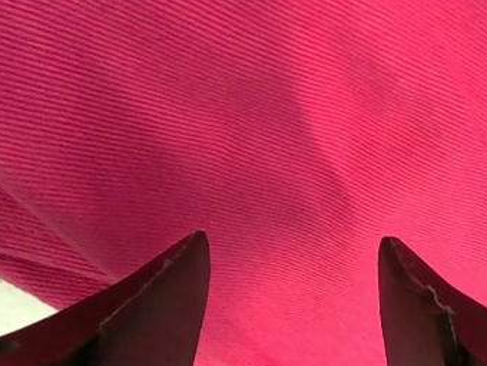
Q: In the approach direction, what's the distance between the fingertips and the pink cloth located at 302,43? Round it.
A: 0.04 m in the pointing direction.
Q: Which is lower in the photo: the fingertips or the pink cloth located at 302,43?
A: In the photo, the fingertips appear lower than the pink cloth located at 302,43.
